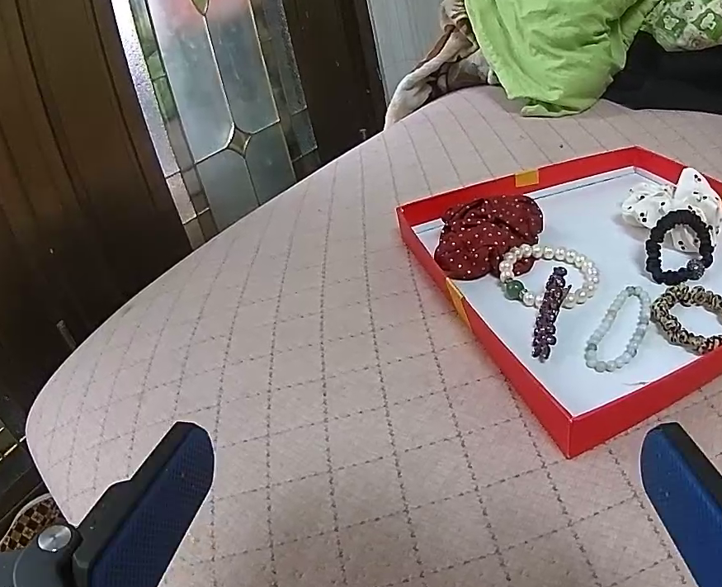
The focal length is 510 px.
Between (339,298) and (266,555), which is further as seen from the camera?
(339,298)

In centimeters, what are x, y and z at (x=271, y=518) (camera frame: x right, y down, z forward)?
(-4.7, 11.3, 23.6)

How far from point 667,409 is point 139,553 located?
252 millimetres

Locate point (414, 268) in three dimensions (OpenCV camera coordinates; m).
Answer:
(0.042, -0.019, 0.394)

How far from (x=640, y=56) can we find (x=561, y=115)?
168 mm

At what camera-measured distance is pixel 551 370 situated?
0.881 ft

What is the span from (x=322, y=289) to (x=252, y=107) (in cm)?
67.6

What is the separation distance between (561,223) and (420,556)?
11.71 inches

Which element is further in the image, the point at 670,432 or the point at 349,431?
the point at 349,431

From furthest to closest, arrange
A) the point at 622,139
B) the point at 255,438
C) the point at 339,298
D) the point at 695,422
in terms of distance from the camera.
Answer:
the point at 622,139 → the point at 339,298 → the point at 255,438 → the point at 695,422

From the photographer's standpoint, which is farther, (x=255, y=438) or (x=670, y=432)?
(x=255, y=438)

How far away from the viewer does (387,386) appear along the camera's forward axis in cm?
29.5

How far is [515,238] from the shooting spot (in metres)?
0.358

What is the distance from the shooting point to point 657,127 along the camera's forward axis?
52.6cm

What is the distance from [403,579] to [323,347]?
172mm

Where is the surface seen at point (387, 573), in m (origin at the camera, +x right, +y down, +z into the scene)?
(0.008, 0.122, 0.198)

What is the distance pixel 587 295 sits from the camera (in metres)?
0.308

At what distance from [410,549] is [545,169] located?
0.361 metres

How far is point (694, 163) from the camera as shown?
0.454 meters

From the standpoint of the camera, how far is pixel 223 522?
24.1 cm

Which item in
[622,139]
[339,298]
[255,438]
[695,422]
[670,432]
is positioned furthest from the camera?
[622,139]

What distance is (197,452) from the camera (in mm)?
109

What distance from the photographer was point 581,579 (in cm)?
17.0
